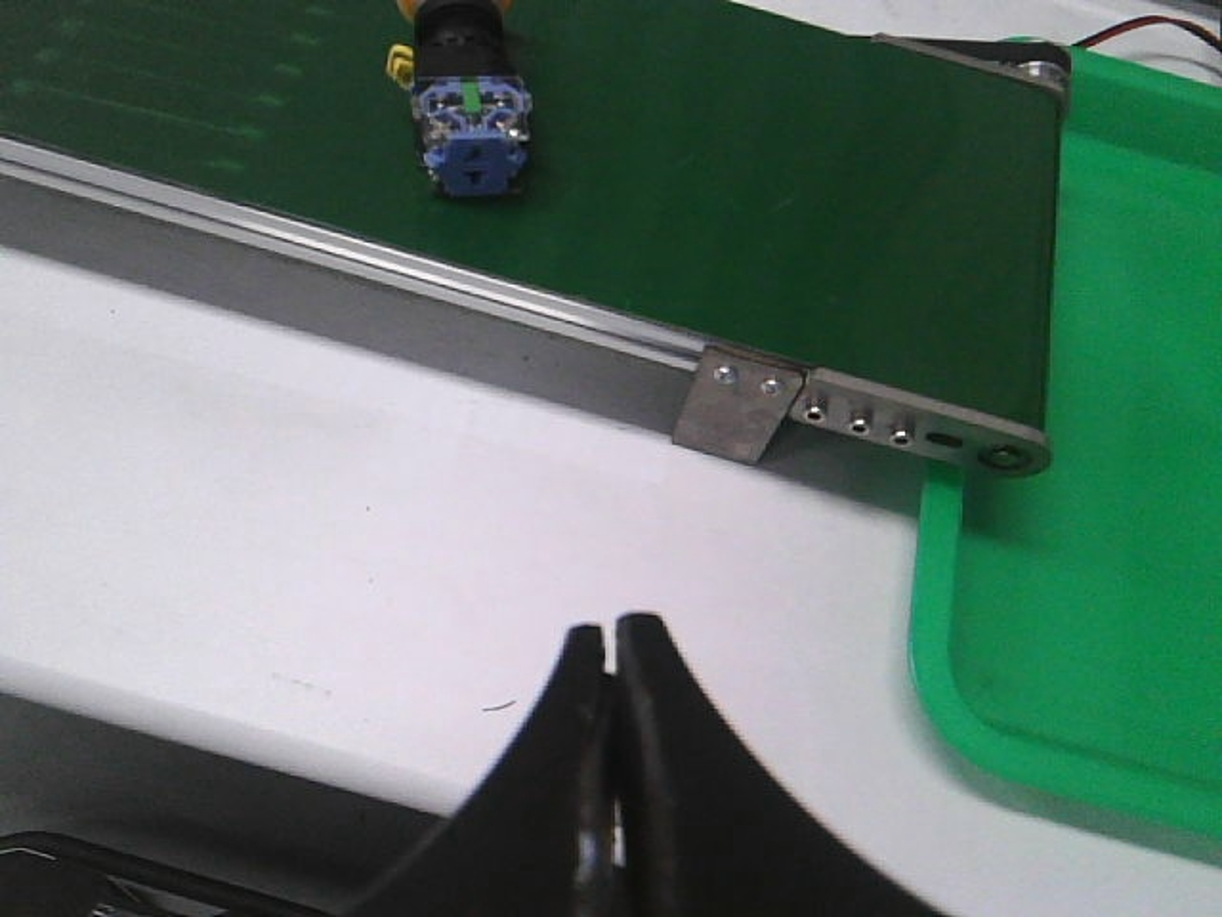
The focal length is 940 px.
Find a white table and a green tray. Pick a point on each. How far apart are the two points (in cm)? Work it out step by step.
White table: at (287, 516), depth: about 32.7 cm
Green tray: at (1072, 631), depth: about 34.1 cm
Gap in the image plane: about 28.1 cm
Depth gap = 34.1 - 32.7 = 1.4 cm
Total distance = sqrt(gap in the image plane^2 + depth gap^2) = sqrt(28.1^2 + 1.4^2) = 28.1 cm
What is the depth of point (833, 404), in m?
0.30
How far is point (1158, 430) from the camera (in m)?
0.38
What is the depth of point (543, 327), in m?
0.31
